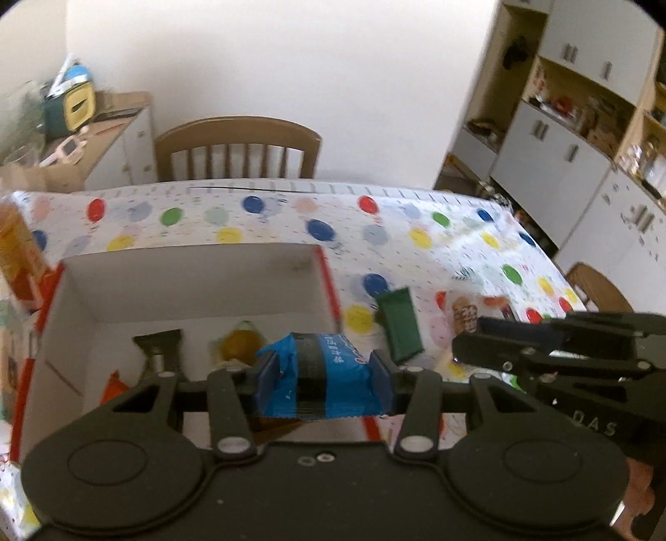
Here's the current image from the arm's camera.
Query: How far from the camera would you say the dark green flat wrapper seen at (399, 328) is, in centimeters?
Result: 34.2
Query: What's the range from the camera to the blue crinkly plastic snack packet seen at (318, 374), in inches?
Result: 5.1
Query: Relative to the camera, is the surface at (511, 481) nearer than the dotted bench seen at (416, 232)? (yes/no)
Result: yes
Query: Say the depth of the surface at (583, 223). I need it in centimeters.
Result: 151.8
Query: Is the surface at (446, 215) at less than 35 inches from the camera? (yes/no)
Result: yes
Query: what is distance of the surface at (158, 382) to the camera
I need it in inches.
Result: 3.2
